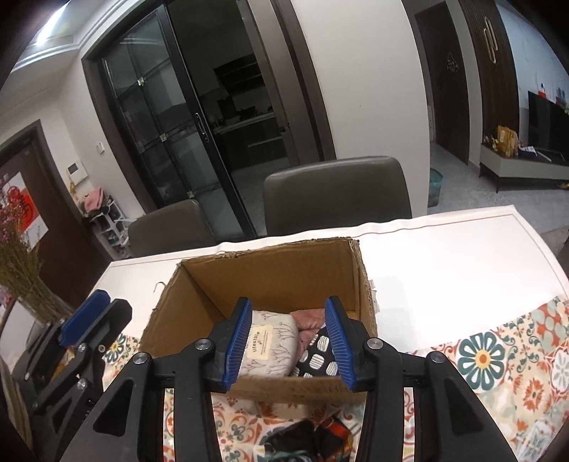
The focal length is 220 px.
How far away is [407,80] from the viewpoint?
2.595ft

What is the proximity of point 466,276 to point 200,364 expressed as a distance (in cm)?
41.3

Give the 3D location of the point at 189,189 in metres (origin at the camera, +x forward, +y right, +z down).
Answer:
(1.565, -0.772, -0.435)

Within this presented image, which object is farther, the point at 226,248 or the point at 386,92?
the point at 386,92

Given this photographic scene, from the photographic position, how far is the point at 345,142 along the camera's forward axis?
1113mm

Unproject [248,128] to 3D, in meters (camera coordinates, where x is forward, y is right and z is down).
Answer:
(2.890, -0.593, -1.734)

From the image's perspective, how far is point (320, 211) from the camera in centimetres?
55.1

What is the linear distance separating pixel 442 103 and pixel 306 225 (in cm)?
315.9

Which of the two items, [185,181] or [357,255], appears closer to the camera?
[357,255]

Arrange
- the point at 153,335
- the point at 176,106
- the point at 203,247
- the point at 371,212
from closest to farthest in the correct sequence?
the point at 153,335, the point at 371,212, the point at 203,247, the point at 176,106

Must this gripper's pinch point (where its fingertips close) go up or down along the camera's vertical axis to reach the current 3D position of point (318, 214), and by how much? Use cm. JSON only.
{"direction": "up", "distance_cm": 11.5}

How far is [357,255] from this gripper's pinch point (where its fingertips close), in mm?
109

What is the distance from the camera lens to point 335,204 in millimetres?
536

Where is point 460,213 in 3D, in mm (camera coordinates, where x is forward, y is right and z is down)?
(398, 410, -76)

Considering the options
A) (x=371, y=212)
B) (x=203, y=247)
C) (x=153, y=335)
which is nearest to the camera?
(x=153, y=335)

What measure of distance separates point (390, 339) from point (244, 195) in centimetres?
253.6

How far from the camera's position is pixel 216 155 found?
1.34m

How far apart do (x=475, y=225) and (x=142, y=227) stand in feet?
3.23

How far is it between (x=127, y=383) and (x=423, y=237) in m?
0.49

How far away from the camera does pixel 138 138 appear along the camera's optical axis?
127.2cm

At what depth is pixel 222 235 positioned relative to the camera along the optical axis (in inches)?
73.48

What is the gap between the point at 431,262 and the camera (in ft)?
1.12

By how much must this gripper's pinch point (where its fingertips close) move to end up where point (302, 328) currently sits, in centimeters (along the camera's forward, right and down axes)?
(15.6, 1.9, 7.9)

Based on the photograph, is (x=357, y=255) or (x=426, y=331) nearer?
(x=357, y=255)

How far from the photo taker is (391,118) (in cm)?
96.8

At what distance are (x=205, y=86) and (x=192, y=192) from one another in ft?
7.66

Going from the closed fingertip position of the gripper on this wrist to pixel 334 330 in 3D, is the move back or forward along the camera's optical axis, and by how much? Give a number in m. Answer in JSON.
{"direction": "back", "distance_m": 0.033}
